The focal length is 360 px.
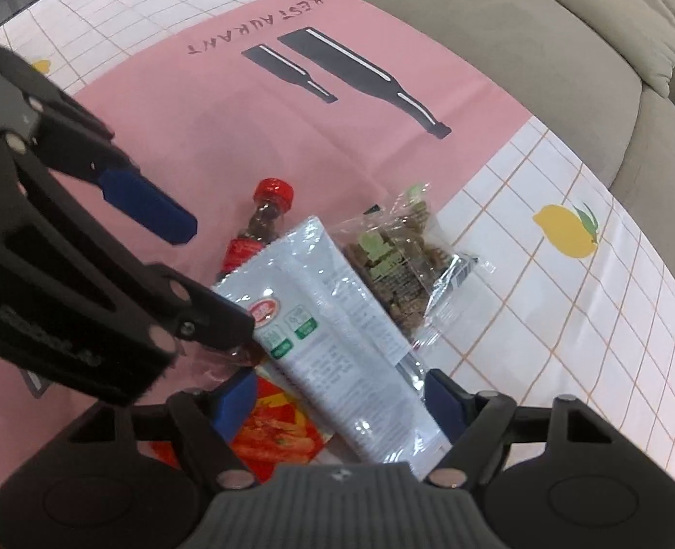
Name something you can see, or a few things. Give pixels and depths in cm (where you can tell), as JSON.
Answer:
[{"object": "silver-white packet", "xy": [343, 335], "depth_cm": 16.6}, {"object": "bottle", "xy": [264, 218], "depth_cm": 18.8}, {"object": "table", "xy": [613, 301], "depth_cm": 23.6}, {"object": "red-orange packet", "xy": [276, 434], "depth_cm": 16.0}, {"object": "clear bag", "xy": [401, 267]}]

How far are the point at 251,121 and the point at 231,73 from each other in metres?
0.062

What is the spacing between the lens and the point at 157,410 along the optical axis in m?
0.081

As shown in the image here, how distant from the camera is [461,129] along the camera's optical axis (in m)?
0.268

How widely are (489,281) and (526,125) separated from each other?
0.598ft

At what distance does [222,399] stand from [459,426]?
73 millimetres

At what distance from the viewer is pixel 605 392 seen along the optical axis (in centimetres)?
20.5

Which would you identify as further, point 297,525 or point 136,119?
point 136,119

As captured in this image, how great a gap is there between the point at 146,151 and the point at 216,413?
197mm

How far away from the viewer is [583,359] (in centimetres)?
21.1

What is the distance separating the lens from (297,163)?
22.7 centimetres

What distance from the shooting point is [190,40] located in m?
0.265

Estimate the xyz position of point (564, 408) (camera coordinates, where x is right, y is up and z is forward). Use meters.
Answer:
(0.058, -0.033, 0.074)

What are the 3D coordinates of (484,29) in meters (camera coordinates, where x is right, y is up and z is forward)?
(0.182, 0.311, 0.352)

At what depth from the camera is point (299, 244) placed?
6.81 inches

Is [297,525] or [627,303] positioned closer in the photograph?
[297,525]

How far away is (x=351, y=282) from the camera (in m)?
0.174

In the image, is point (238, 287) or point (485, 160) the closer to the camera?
point (238, 287)
